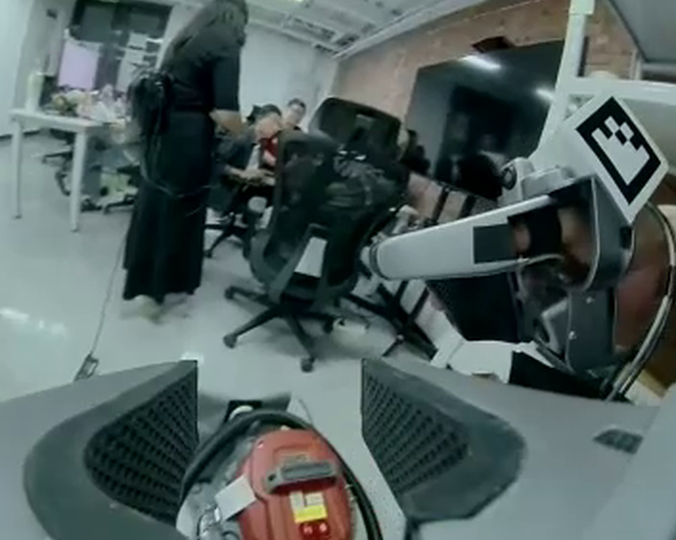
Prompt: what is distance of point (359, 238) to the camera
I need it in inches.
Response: It's about 50 in away.

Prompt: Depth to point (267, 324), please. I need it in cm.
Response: I'd say 157 cm.

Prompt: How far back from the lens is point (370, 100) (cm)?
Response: The camera is 312 cm from point (370, 100).

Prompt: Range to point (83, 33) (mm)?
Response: 2606 mm from the camera.

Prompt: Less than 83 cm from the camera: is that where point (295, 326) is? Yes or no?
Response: no

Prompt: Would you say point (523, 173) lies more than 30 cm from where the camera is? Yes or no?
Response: no

